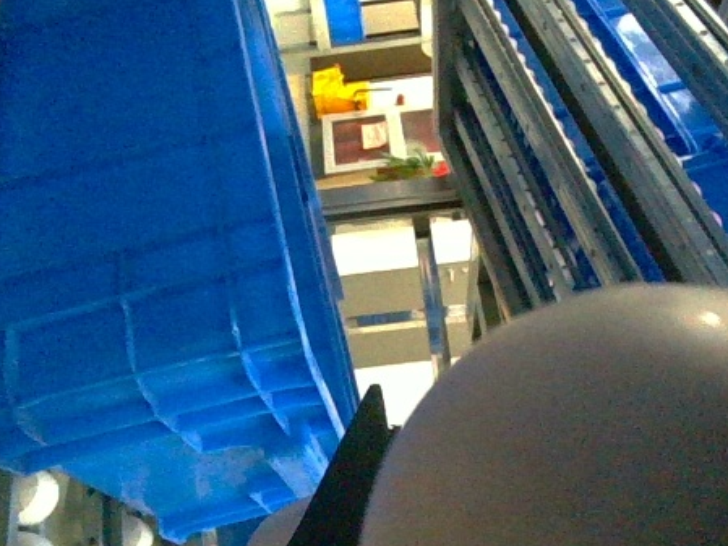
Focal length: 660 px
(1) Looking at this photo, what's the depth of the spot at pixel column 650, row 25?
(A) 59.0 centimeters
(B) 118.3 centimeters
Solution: (A) 59.0 centimeters
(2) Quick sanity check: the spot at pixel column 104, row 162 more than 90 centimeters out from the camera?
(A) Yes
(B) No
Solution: (B) No
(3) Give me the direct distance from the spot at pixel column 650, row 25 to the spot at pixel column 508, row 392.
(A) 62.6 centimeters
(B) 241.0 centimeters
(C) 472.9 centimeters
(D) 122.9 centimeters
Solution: (A) 62.6 centimeters
